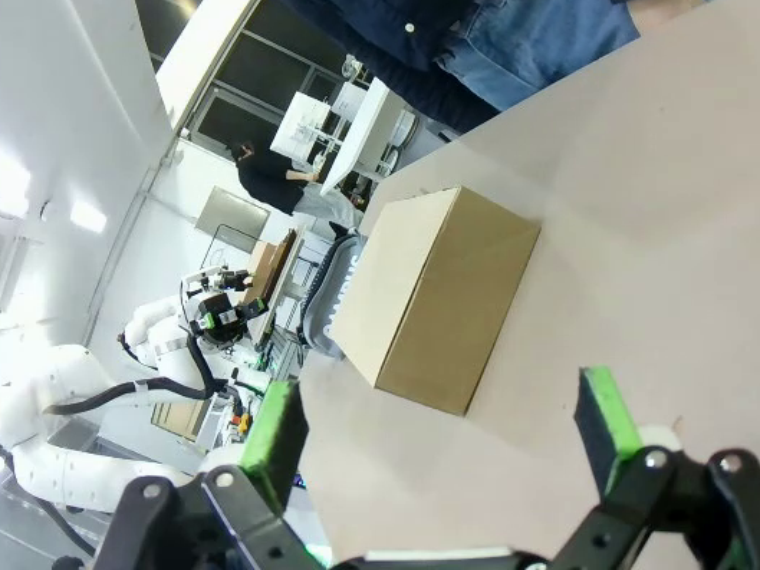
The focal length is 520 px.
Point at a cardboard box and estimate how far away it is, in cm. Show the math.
Position in the image: (441, 264)
Endpoints: (389, 391), (472, 192)
Apparent size = √((472 − 389)² + (391 − 192)²) = 216 px
Real size ≈ 18.5 cm
Distance = focal length × real size / apparent size = 520 × 18.5 / 216 = 44.5 cm
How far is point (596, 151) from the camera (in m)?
0.418
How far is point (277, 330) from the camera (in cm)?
266.1
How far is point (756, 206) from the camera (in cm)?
24.3
